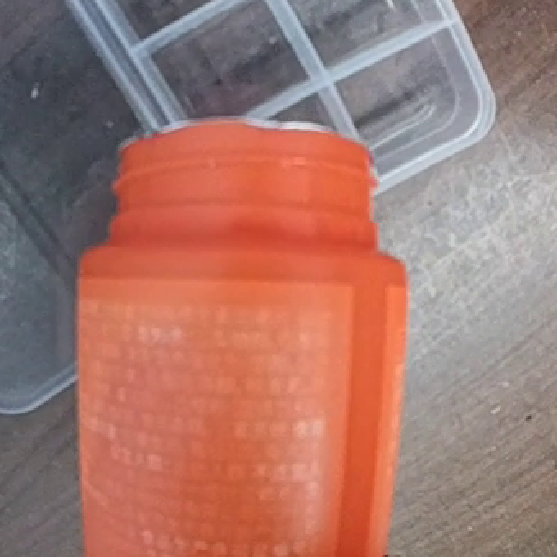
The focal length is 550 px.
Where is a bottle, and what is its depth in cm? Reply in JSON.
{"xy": [244, 303], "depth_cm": 6.3}
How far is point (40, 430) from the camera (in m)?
0.161
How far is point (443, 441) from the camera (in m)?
0.163
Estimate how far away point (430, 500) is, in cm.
17.4
